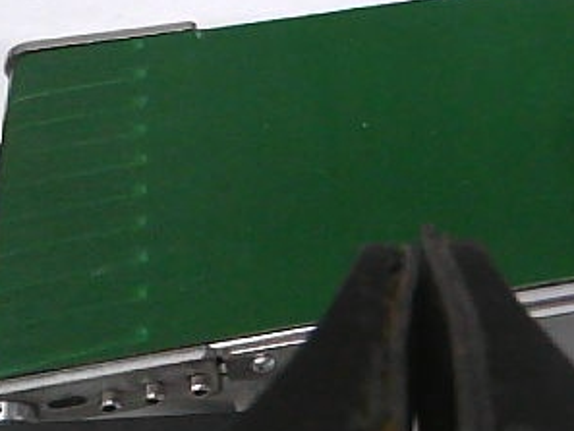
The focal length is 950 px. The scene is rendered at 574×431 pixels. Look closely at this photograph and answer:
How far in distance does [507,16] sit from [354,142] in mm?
93

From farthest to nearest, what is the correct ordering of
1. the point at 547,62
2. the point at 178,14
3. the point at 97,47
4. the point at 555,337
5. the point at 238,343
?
the point at 178,14 → the point at 97,47 → the point at 547,62 → the point at 555,337 → the point at 238,343

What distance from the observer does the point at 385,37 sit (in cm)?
39.6

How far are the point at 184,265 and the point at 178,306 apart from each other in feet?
0.051

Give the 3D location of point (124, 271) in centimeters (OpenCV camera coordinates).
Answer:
(-5.5, 1.9, 34.6)

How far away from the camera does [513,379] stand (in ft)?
0.270

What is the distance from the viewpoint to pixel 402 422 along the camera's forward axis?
82 millimetres

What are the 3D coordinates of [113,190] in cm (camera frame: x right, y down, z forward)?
(-6.4, -1.0, 36.6)

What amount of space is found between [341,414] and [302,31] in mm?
337

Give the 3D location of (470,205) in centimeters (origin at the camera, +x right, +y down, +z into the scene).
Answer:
(6.7, -0.3, 34.4)

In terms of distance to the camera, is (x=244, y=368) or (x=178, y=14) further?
(x=178, y=14)

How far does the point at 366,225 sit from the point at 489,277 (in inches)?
9.56

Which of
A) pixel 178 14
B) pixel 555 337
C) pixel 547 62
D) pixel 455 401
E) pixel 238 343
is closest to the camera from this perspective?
pixel 455 401

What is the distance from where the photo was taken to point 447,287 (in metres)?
0.102

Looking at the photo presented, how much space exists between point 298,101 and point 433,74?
0.186 feet

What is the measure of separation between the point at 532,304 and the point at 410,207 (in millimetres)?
56

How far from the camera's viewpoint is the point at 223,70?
1.298 ft

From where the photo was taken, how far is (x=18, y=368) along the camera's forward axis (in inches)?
12.98

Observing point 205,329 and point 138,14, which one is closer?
point 205,329

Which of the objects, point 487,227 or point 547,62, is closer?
point 487,227

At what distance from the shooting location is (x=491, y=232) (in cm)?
33.8

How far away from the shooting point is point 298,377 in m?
0.086

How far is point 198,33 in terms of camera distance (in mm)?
408
